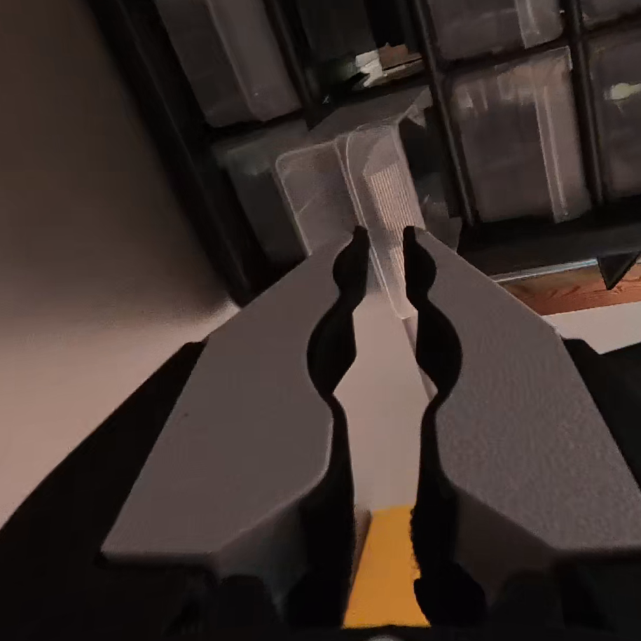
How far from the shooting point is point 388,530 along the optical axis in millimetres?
355

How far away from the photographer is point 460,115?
0.601 ft

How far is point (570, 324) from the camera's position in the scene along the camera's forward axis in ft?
14.816

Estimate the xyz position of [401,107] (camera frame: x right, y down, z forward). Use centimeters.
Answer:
(2.8, -7.1, 17.9)

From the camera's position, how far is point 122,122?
207mm

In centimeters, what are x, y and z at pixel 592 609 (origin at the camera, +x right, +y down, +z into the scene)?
(2.9, 3.0, 5.8)

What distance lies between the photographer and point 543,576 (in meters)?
0.060

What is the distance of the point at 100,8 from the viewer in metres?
0.194

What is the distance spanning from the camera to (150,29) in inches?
7.74

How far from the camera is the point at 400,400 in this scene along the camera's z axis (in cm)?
44.9

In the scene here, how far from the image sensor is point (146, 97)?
0.204 m

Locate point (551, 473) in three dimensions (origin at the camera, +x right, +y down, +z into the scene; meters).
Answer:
(0.030, 0.020, 0.071)
